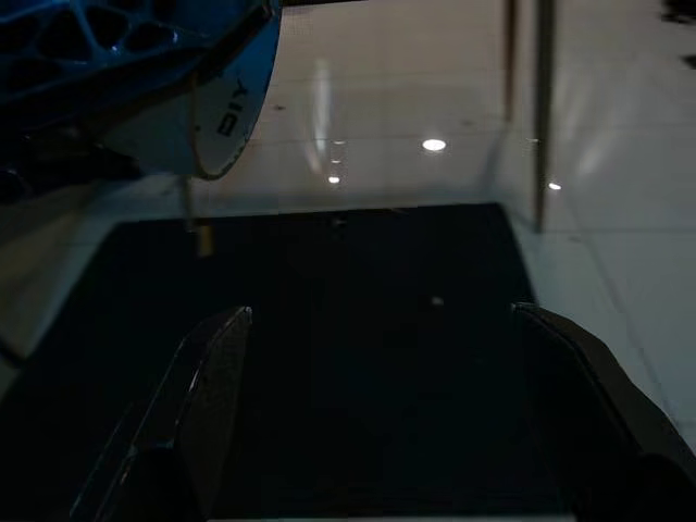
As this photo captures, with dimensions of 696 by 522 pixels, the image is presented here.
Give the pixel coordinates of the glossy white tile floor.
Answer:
[412, 98]

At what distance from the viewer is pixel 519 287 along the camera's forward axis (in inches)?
41.28

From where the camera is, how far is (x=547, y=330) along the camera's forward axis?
0.092m

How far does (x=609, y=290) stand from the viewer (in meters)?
1.039

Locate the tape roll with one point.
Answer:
[211, 102]

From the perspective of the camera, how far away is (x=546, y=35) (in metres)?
0.893

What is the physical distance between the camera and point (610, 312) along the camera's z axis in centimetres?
100.5

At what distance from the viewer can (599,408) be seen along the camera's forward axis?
7.2 centimetres

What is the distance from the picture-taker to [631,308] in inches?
39.63
